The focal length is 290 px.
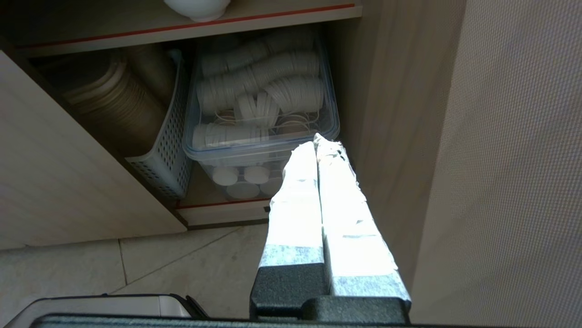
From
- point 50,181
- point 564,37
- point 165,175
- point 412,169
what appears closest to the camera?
point 564,37

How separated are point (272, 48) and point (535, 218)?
0.656 m

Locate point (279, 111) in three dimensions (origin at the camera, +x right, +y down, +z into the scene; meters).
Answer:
(-0.028, -0.110, 0.621)

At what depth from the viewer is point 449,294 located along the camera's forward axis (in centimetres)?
24.4

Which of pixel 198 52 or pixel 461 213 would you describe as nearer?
pixel 461 213

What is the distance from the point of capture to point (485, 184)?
0.551 feet

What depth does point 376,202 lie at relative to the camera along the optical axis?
443 millimetres

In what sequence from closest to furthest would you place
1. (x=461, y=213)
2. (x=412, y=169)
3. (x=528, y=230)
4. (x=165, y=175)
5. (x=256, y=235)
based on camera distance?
1. (x=528, y=230)
2. (x=461, y=213)
3. (x=412, y=169)
4. (x=165, y=175)
5. (x=256, y=235)

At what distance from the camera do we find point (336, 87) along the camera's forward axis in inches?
25.19

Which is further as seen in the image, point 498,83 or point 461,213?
point 461,213

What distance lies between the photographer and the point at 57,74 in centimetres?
50.7

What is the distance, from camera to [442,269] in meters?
0.248

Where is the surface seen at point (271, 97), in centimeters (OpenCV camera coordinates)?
(-4.6, -13.9, 61.0)

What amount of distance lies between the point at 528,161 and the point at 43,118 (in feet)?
1.628

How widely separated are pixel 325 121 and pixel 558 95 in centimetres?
45.2

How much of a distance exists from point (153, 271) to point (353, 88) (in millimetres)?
640

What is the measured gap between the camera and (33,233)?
2.188 ft

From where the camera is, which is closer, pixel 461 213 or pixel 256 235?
pixel 461 213

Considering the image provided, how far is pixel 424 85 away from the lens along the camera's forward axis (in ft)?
0.724

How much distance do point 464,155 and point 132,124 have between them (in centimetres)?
58.6

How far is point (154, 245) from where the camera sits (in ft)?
2.510

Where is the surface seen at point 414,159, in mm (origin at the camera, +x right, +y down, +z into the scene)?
(110, -5, 267)

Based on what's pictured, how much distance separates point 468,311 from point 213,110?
559 mm
